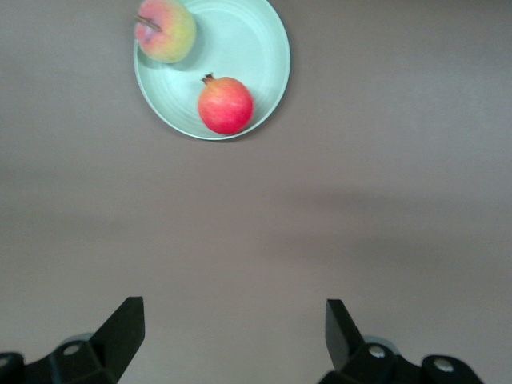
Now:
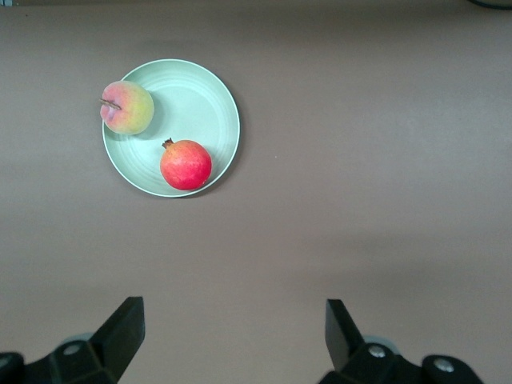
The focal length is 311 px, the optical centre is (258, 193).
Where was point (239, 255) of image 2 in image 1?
[267, 209]
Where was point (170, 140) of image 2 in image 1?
[210, 75]
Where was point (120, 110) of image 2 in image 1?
[160, 31]
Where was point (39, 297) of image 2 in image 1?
[57, 224]
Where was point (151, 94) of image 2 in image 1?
[193, 16]
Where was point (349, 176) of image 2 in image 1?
[396, 141]
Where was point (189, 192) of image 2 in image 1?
[224, 136]
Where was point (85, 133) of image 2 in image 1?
[113, 53]
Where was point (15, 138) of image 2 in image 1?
[34, 49]
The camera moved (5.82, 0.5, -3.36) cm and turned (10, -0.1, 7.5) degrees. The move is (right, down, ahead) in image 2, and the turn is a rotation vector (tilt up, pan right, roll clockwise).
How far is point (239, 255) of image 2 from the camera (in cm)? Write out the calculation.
In image 1: (267, 209)
Lens distortion: small
Without the rotation = (267, 209) rotated by (-10, 0.1, -7.5) degrees = (273, 263)
Parallax in x = 273 - 239 = 34 px
Pixels from centre = 273 - 258 = 15 px
Depth = (focal length * move right - pixels from centre * move ahead) / parallax = (311 * 5.82 - 15 * (-3.36)) / 34 = (1810.02 - (-50.4)) / 34 = 1860.42 / 34 = 54.7 cm
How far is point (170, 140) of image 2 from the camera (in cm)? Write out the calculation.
In image 1: (210, 75)
Lens distortion: small
Without the rotation = (210, 75) rotated by (-10, 0.1, -7.5) degrees = (202, 140)
Parallax in x = 202 - 170 = 32 px
Pixels from centre = 202 - 258 = -56 px
Depth = (focal length * move right - pixels from centre * move ahead) / parallax = (311 * 5.82 - (-56) * (-3.36)) / 32 = (1810.02 - 188.16) / 32 = 1621.86 / 32 = 50.7 cm
